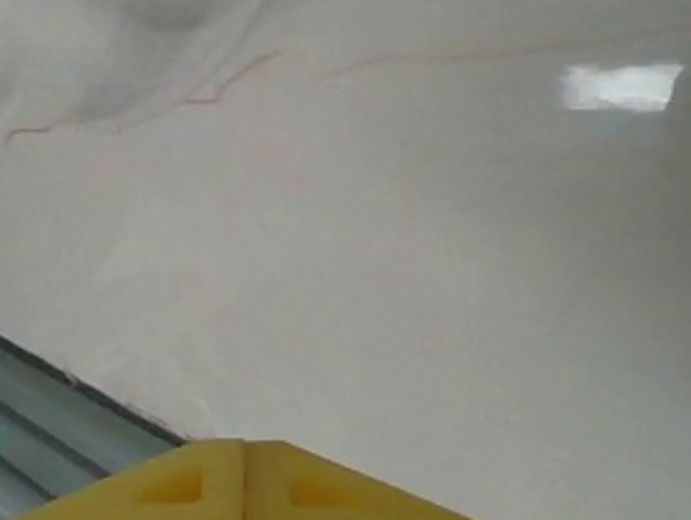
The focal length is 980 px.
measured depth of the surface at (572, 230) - 11 cm.
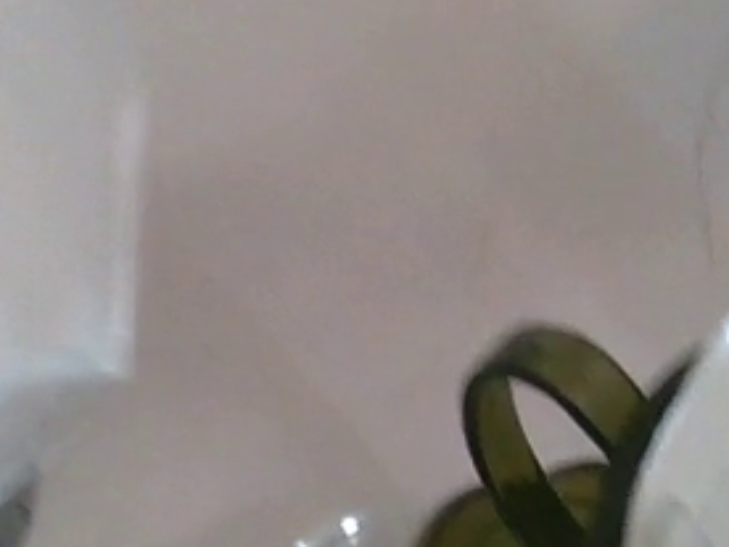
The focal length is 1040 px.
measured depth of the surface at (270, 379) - 33 cm.
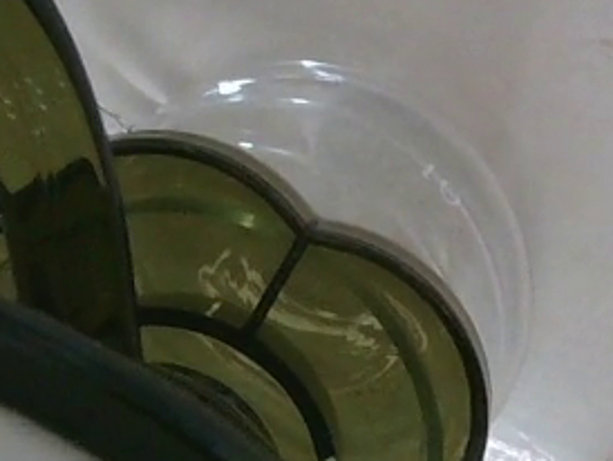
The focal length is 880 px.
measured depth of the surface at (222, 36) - 22 cm.
